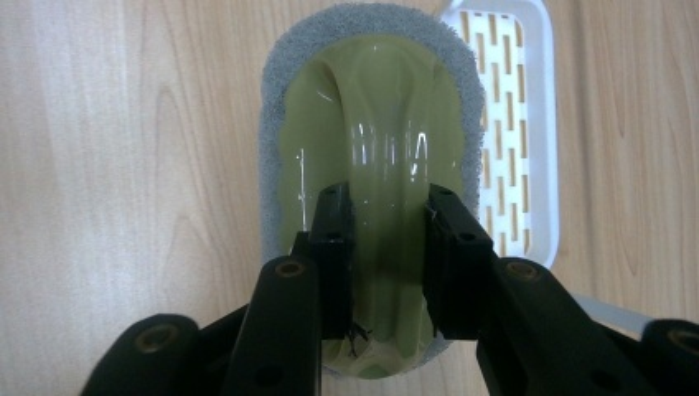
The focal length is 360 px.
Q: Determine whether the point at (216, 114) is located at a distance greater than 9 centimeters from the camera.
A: Yes.
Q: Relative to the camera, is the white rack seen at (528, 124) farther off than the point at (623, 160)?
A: No.
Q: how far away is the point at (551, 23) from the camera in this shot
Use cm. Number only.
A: 22.6
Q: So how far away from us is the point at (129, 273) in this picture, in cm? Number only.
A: 16.1
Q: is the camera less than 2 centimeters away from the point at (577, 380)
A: No.
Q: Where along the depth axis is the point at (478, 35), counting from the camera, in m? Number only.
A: 0.201
